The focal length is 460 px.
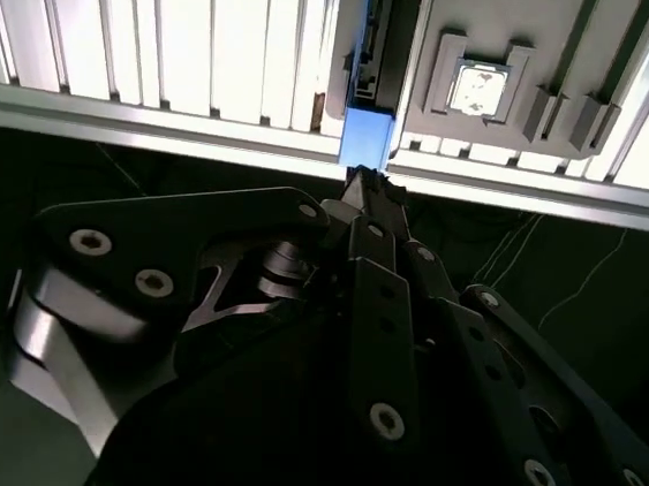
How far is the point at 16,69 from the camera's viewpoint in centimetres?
35.1

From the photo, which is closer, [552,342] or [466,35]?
[466,35]

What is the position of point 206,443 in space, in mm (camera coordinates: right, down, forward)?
(-15, 26, 59)

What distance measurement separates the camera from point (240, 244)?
98mm

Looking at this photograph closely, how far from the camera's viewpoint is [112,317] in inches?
2.73

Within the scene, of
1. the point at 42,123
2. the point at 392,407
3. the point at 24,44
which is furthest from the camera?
the point at 42,123

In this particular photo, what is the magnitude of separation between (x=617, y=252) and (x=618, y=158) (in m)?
1.22

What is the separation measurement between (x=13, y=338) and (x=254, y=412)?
0.05 metres

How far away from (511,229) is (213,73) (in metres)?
1.19

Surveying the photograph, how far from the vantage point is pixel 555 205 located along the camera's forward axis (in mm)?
375

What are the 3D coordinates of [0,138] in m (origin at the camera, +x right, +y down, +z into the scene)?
(-0.931, -0.300, 1.308)

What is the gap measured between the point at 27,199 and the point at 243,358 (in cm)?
162.4

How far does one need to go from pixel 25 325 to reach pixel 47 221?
0.02 m

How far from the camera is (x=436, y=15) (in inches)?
11.67

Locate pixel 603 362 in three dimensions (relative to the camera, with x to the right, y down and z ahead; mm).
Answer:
(1011, 433, 1630)

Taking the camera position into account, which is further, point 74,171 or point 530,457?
point 74,171

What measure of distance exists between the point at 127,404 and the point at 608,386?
80.52 inches

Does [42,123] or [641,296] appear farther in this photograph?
[641,296]

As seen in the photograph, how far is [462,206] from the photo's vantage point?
1.31 meters

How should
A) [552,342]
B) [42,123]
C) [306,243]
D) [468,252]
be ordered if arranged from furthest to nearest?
1. [552,342]
2. [468,252]
3. [42,123]
4. [306,243]

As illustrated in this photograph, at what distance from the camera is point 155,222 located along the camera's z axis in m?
0.09

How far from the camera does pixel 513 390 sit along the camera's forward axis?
8.2 cm

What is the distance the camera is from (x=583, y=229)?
132.7 cm
